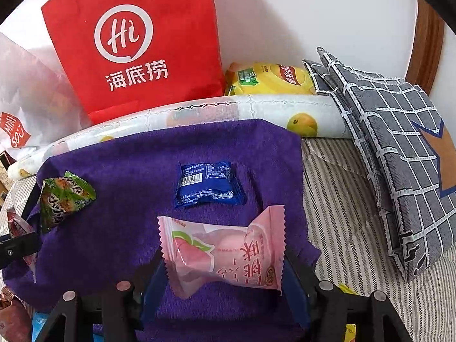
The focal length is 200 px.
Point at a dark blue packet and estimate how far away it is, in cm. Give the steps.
Location: (209, 184)
Endpoints: (177, 186), (240, 182)
Apparent size = √((240 − 177)² + (186 − 182)²) = 63 px
Actual size ≈ 6.0 cm
Depth = focal length × actual size ÷ apparent size = 200 × 6.0 ÷ 63 = 19.0 cm
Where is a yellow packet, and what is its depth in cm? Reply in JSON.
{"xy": [268, 78], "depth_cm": 24.8}
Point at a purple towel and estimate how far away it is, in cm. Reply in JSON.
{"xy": [124, 172], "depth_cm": 21.9}
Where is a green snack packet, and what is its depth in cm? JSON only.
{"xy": [62, 198], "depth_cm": 17.1}
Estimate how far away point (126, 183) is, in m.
0.210
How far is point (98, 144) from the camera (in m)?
0.215
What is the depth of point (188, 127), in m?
0.208
